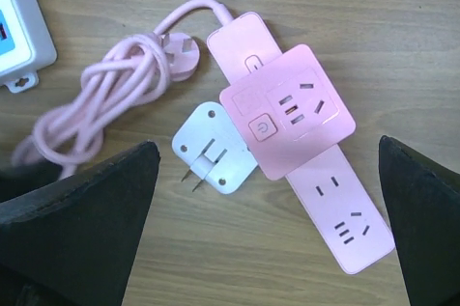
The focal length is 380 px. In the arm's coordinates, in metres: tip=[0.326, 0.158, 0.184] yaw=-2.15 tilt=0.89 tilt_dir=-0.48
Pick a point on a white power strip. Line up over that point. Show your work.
White power strip: at (11, 43)
Going straight down, the gripper lands at: (286, 134)
Gap right in the image ≈ -0.221 m
Gap up in the image ≈ 0.066 m
Image right, in the arm's axes = (cos(yaw), sin(yaw)) = (cos(-2.15), sin(-2.15)) = (-0.547, -0.837)
Image up, in the arm's axes = (-sin(yaw), cos(yaw)) = (0.837, -0.547)
Move = gap right × image right + gap up × image up = -0.221 × (-0.547, -0.837) + 0.066 × (0.837, -0.547) = (0.176, 0.149) m
New position = tip + move = (0.326, 0.158) + (0.176, 0.149) = (0.502, 0.307) m
Distance to move = √(0.176² + 0.149²) = 0.231 m
Already lined up (within 0.02 m)? 0.231 ≥ 0.02, so no
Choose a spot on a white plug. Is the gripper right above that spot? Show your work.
White plug: at (208, 142)
Going straight down, the gripper lands at: (286, 134)
Gap right in the image ≈ -0.071 m
Gap up in the image ≈ -0.013 m
Image right, in the arm's axes = (cos(yaw), sin(yaw)) = (cos(-2.15), sin(-2.15)) = (-0.547, -0.837)
Image up, in the arm's axes = (-sin(yaw), cos(yaw)) = (0.837, -0.547)
Move = gap right × image right + gap up × image up = -0.071 × (-0.547, -0.837) + (-0.013) × (0.837, -0.547) = (0.028, 0.067) m
New position = tip + move = (0.326, 0.158) + (0.028, 0.067) = (0.354, 0.225) m
Distance to move = √(0.028² + 0.067²) = 0.073 m
Lined up (within 0.02 m)? 0.073 ≥ 0.02, so no
